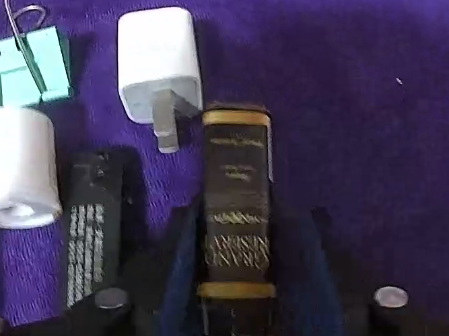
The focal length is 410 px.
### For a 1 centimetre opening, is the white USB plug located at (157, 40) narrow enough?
No

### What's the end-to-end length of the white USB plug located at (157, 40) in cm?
4.8 centimetres

